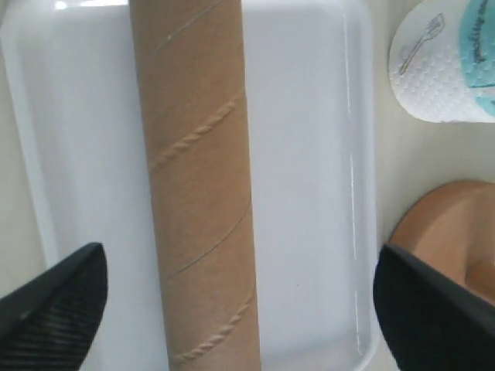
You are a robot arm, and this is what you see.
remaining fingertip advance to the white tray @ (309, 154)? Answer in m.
about 0.128 metres

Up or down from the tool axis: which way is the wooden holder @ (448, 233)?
down

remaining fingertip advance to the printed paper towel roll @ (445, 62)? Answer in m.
about 0.102 metres

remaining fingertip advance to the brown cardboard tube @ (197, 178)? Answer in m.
about 0.052 metres

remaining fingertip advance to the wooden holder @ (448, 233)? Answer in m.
about 0.119 metres

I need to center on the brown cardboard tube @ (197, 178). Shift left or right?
left

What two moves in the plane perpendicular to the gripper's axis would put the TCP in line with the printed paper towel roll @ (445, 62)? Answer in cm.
10.4 centimetres to the right, 5.4 centimetres up

